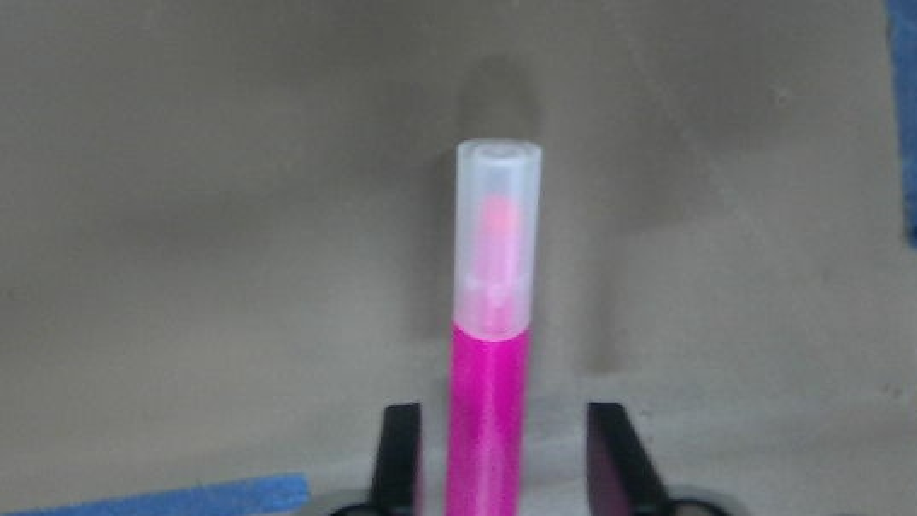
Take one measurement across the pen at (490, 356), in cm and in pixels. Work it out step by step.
True size ≈ 1.5 cm
Opposite edges: (451, 355), (526, 358)
Size in pixels = √((526 − 451)² + (358 − 355)²) = 75 px
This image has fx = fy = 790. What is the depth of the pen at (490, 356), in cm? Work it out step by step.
Depth = focal length × true size / size in pixels = 790 × 1.5 / 75 = 15.8 cm
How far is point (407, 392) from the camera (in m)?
0.173
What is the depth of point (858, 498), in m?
0.168
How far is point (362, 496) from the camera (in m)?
0.183
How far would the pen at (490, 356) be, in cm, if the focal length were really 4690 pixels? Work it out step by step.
Depth = focal length × true size / size in pixels = 4690 × 1.5 / 75 = 93.8 cm
